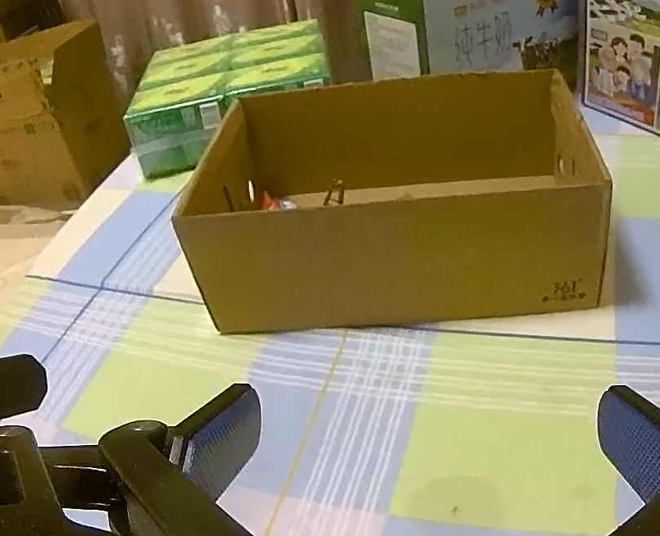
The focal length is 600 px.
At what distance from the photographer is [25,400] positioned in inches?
7.10

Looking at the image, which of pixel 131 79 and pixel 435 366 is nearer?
pixel 435 366

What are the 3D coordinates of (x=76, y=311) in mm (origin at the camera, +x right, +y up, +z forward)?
(-273, -47, 617)

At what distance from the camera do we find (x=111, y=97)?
1479 mm

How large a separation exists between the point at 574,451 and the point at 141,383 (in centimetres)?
36.2

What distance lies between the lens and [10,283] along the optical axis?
117.7 centimetres

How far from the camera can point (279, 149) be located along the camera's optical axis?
660mm

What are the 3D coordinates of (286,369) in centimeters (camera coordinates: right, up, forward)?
(-3.7, -8.4, 50.7)

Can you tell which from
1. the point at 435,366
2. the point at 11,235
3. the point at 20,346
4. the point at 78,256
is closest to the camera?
the point at 435,366

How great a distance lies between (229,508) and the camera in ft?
1.346

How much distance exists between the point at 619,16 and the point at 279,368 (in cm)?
55.9

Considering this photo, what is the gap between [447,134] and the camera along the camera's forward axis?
2.053 ft

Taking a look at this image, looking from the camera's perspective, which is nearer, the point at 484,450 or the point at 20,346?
the point at 484,450

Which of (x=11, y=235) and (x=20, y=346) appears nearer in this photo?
(x=20, y=346)

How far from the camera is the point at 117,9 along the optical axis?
185.1cm

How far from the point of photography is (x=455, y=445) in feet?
1.375

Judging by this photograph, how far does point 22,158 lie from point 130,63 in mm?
754

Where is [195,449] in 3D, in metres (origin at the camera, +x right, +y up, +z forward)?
(-0.023, -0.030, 0.098)

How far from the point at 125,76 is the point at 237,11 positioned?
51.9cm

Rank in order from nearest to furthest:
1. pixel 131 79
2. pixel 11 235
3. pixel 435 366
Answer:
pixel 435 366 → pixel 11 235 → pixel 131 79

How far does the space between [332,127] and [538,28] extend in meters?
0.300

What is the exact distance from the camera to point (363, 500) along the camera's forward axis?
1.306ft

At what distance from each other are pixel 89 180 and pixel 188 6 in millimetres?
732
